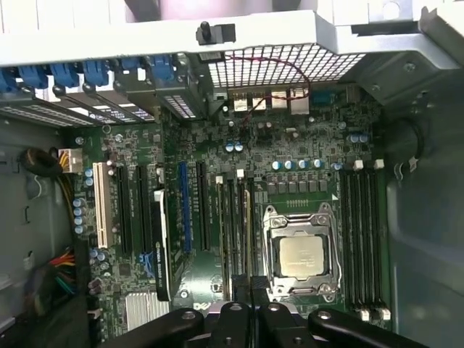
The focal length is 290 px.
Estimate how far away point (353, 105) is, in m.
0.291
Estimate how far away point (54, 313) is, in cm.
23.3
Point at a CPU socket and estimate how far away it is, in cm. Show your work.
Location: (300, 251)
Opposite edges: (299, 213), (303, 293)
Apparent size = √((303 − 299)² + (293 − 213)²) = 80 px
Physical size ≈ 8.2 cm
Distance = focal length × physical size ÷ apparent size = 290 × 8.2 ÷ 80 = 29.7 cm
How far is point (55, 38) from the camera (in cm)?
14.4
